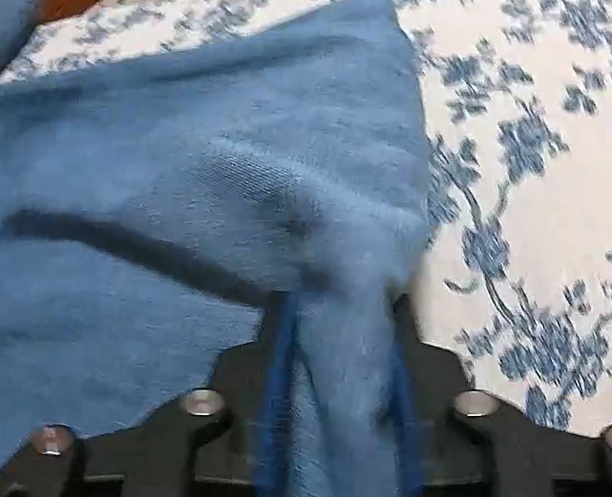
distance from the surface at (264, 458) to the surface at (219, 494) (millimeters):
9
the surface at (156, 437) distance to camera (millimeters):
75
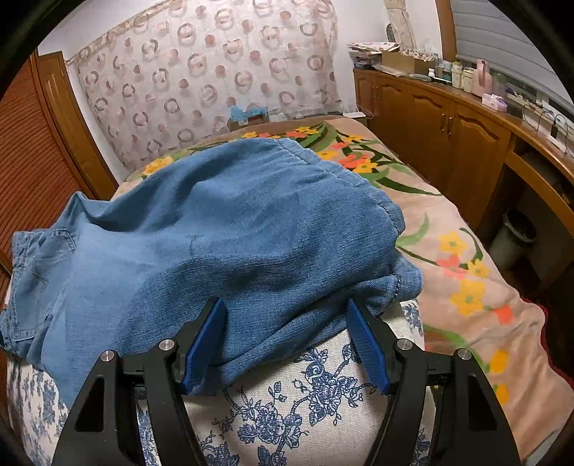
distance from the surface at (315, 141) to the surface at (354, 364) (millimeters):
1021
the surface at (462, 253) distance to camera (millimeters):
429
